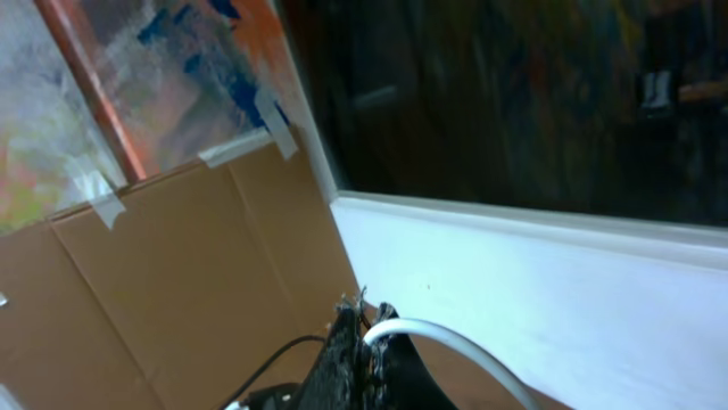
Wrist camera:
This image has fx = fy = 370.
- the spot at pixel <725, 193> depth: 45.8 cm
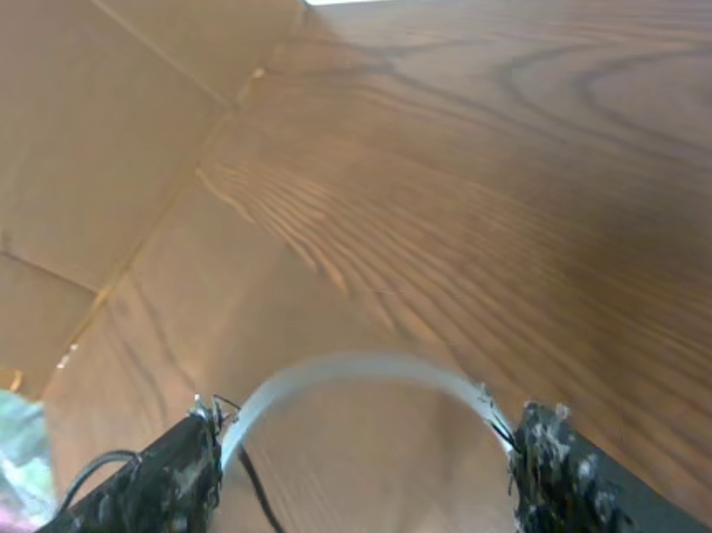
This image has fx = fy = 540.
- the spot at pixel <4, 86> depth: 72.0 cm
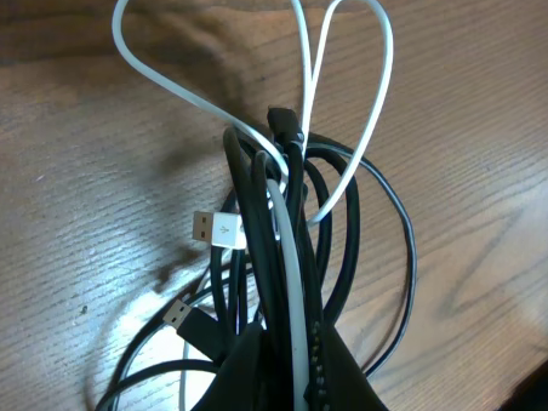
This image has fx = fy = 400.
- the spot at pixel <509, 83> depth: 27.1 cm
